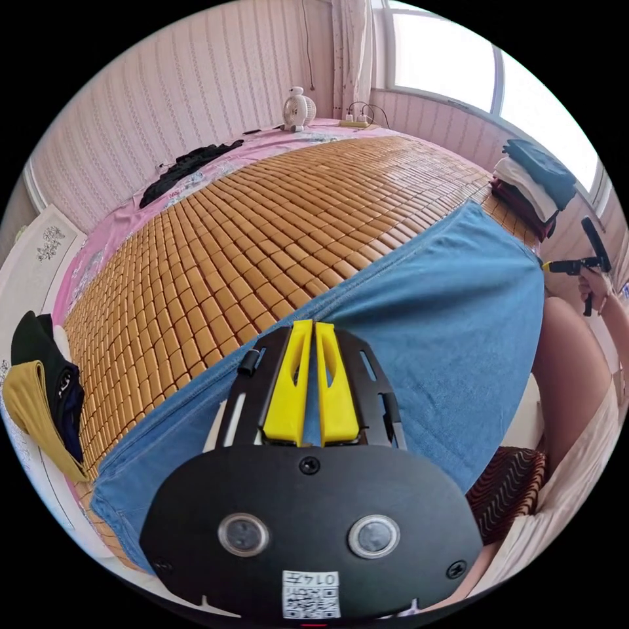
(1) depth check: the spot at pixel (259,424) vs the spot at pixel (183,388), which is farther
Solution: spot at pixel (183,388)
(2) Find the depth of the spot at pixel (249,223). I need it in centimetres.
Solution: 33.9
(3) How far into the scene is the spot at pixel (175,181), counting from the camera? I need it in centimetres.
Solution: 60.2
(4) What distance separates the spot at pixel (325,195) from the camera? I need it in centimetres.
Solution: 37.3
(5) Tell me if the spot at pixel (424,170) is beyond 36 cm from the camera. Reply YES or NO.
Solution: YES
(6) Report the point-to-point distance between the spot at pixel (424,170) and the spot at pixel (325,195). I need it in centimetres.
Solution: 45.7
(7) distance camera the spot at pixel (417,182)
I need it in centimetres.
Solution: 41.4
